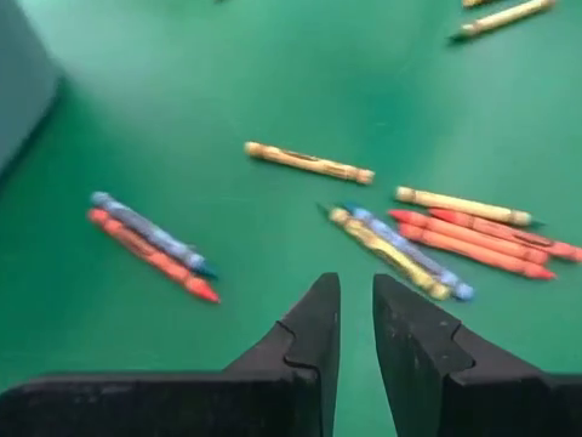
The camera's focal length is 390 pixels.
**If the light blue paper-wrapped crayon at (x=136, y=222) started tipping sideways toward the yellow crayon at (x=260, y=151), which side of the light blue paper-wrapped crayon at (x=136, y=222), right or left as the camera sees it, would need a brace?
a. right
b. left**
a. right

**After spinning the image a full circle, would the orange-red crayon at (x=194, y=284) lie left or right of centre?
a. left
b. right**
a. left

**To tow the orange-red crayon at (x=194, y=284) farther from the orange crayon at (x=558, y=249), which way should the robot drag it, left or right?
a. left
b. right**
a. left

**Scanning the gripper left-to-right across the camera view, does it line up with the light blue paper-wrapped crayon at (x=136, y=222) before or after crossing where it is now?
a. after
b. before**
b. before

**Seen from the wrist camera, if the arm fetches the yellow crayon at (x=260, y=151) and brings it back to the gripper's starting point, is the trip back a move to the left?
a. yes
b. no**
b. no

